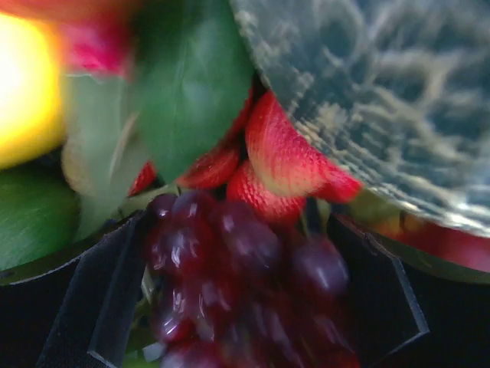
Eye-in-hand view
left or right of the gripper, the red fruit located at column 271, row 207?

Hmm, right.

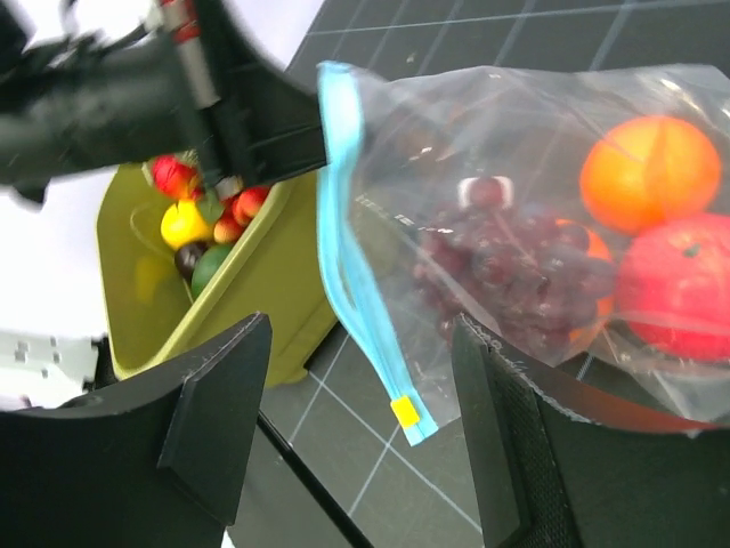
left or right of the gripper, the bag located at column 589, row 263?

Hmm, right.

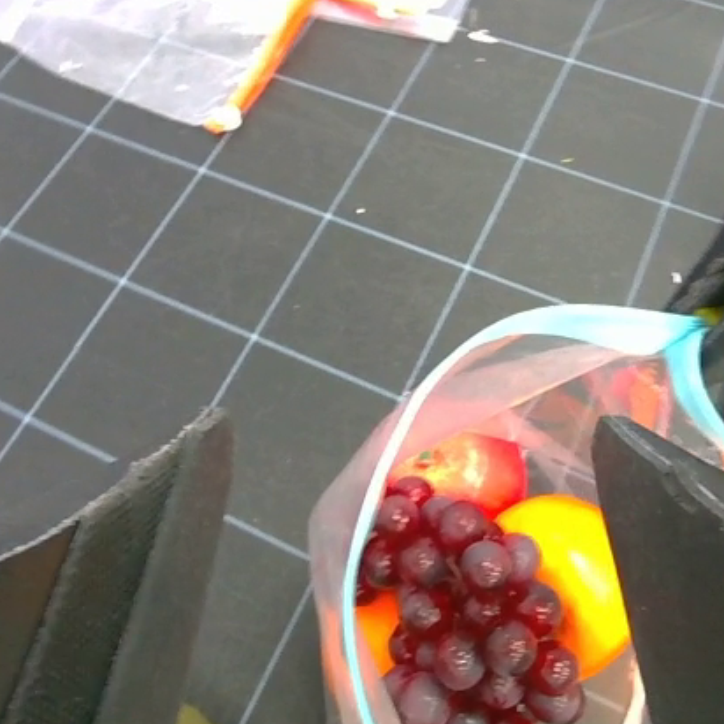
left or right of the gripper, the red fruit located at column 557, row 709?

Hmm, right.

